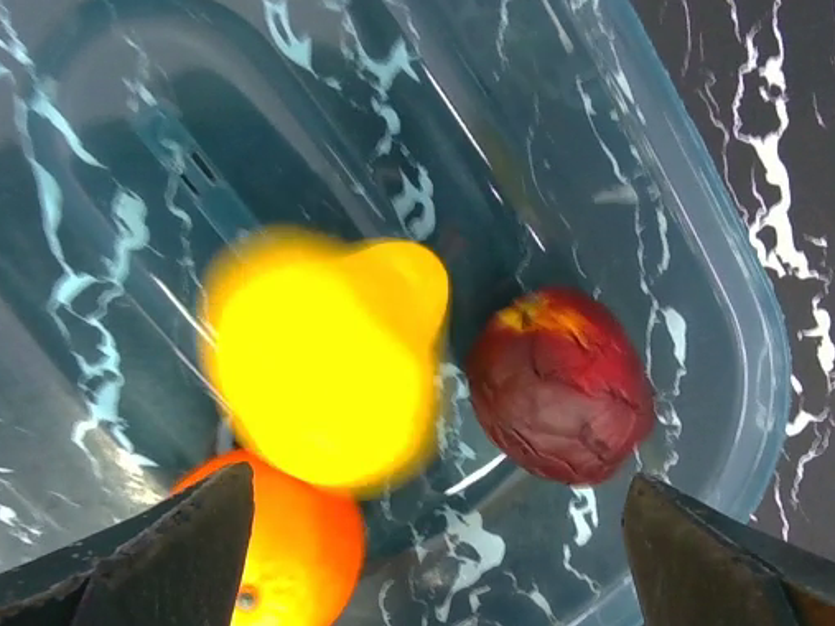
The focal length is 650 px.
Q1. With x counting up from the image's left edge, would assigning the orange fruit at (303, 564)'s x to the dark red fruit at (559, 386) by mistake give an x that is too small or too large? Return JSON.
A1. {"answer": "too small"}

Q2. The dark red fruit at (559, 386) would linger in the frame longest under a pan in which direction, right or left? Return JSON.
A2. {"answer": "right"}

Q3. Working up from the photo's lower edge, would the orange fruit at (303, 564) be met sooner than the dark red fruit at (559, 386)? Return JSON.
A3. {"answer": "yes"}

